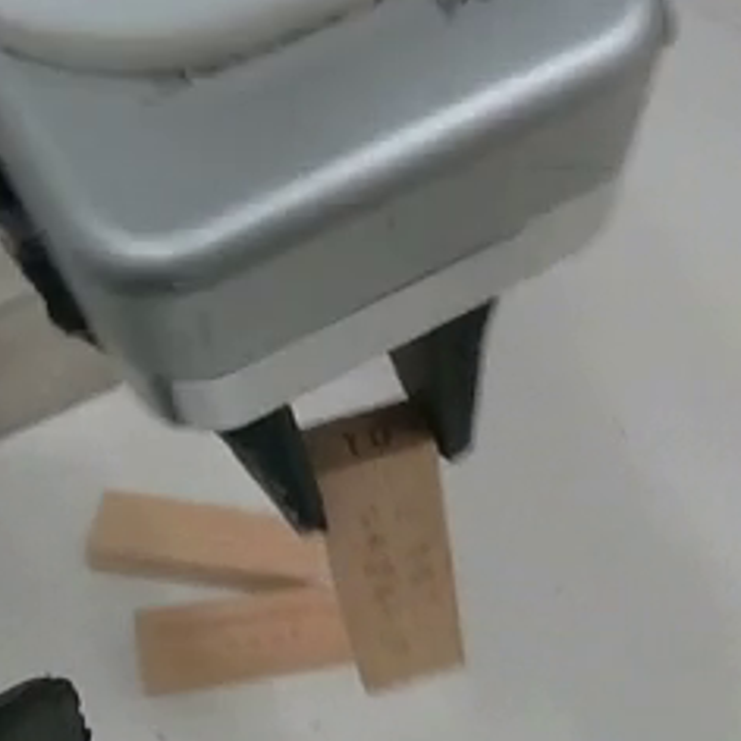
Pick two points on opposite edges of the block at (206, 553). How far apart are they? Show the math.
True size ≈ 2.6 cm
Endpoints: (203, 582), (213, 507)
Apparent size = √((213 − 203)² + (582 − 507)²) = 76 px
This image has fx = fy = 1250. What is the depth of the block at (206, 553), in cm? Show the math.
Depth = focal length × true size ÷ apparent size = 1250 × 2.6 ÷ 76 = 42.8 cm
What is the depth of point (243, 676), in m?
0.40
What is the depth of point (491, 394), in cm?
48.9
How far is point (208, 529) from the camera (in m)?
0.42
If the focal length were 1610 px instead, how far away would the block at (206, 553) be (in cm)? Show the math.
Depth = focal length × true size ÷ apparent size = 1610 × 2.6 ÷ 76 = 55.1 cm
